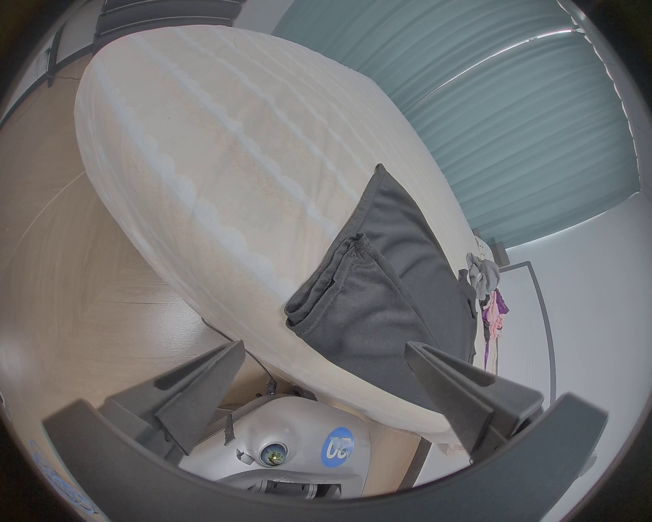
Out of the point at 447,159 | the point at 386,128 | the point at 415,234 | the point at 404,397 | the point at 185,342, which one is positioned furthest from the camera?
the point at 447,159

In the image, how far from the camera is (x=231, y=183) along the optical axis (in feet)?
0.41

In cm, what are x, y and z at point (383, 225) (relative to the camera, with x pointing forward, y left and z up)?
(23.6, -8.2, 5.0)

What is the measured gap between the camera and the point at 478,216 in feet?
4.66

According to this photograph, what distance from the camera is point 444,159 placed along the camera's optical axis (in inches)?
49.44

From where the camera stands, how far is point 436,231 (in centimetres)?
41.2

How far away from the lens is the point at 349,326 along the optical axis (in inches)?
6.41

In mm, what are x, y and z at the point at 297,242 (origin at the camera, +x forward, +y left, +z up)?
(149, 23, 16)

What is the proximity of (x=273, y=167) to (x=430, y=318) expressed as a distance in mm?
323

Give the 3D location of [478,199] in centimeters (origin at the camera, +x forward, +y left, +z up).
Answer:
(131.8, -149.3, 59.9)

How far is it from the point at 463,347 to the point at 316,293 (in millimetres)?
495

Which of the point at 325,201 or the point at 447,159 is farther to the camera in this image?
the point at 447,159

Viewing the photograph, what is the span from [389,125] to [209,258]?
2.181 ft

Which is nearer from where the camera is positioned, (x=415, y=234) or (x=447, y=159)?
(x=415, y=234)

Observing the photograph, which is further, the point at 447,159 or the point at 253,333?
the point at 447,159

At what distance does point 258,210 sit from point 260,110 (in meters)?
0.14

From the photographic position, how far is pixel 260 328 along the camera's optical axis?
0.491 feet

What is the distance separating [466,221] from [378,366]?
4.791ft

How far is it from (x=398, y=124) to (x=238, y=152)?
2.631ft

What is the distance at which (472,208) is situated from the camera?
4.596 feet

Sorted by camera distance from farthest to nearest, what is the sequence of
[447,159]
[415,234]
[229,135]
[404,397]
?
[447,159], [415,234], [404,397], [229,135]

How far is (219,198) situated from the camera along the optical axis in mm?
117

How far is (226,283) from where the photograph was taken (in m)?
0.13
